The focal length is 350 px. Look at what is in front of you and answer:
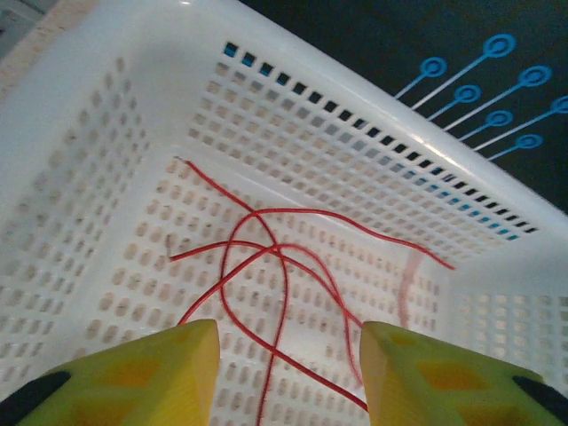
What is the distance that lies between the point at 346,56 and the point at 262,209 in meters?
0.140

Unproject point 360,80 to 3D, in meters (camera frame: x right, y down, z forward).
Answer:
(0.042, -0.073, 0.189)

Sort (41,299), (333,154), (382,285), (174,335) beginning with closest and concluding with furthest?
1. (174,335)
2. (41,299)
3. (333,154)
4. (382,285)

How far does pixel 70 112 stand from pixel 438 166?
0.659ft

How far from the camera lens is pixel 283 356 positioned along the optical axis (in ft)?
0.753

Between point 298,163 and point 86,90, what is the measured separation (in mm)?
137

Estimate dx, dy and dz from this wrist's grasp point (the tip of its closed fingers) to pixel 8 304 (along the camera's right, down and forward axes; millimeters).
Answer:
(-111, 3, 43)

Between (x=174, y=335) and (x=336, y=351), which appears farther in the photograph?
(x=336, y=351)

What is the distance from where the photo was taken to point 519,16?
21.1 centimetres

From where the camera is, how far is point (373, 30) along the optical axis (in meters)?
0.249

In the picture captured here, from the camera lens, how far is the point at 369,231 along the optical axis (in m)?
0.281

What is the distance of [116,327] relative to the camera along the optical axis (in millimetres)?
197

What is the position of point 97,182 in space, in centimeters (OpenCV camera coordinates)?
(-9.3, -1.5, 17.1)

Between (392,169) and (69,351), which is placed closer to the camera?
(69,351)

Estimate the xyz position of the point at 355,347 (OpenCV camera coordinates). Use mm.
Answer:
(53, 100, 256)

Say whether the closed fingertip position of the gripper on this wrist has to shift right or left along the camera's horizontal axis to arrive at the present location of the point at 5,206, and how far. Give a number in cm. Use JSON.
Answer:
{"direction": "left", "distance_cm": 9.5}

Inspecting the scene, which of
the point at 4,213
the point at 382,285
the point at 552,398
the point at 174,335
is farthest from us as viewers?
the point at 382,285

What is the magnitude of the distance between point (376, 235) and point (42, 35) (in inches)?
10.88

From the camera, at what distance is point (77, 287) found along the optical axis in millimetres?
186

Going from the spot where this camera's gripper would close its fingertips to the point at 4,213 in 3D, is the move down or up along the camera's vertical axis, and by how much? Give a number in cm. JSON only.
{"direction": "up", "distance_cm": 3.4}

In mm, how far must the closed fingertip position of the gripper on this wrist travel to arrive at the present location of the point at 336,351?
174

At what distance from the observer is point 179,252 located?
0.725 ft

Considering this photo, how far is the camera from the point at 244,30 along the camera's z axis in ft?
0.560

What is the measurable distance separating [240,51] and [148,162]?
92 millimetres

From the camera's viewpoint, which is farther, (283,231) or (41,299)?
(283,231)

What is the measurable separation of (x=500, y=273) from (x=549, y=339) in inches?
2.20

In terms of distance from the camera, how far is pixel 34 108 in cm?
11.9
